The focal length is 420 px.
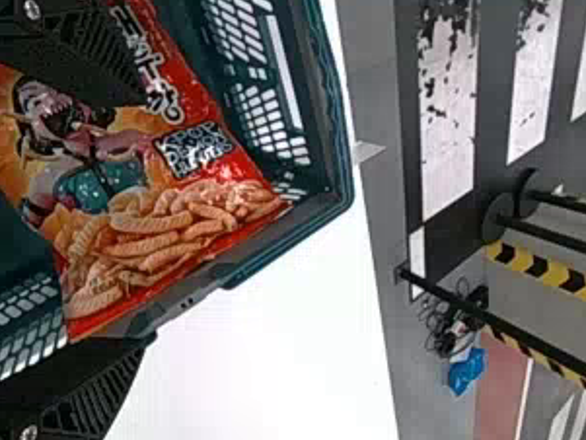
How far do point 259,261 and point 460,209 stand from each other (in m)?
2.103

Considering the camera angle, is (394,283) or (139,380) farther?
(394,283)

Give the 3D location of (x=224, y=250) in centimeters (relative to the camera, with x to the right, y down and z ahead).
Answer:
(-5.0, 2.2, 31.1)

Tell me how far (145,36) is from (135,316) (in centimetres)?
19.5

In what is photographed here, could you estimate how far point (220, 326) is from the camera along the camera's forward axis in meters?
0.506

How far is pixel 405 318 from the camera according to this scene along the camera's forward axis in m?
2.242

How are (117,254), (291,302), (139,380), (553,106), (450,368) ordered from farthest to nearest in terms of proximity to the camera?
(450,368) > (553,106) > (291,302) > (139,380) > (117,254)

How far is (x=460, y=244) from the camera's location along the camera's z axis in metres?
2.322

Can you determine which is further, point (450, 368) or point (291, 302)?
point (450, 368)

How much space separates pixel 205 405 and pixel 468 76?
182.9 cm

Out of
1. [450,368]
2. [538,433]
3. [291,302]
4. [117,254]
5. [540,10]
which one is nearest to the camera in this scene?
[117,254]

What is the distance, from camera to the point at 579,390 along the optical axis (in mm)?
5626

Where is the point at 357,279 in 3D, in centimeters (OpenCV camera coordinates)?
(9.6, 8.8, 62.7)

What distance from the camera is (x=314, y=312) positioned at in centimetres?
59.5

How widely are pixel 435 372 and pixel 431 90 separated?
1.832m

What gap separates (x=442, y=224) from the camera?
2.149 meters

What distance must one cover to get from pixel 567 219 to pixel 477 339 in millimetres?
1003

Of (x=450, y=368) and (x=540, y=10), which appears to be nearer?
(x=540, y=10)

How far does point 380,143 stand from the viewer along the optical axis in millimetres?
1670

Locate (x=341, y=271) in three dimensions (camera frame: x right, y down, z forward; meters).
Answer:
(0.069, 0.073, 0.599)

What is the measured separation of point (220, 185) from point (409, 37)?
1521 mm

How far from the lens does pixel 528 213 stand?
2.685 metres

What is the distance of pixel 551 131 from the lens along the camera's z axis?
8.344 ft
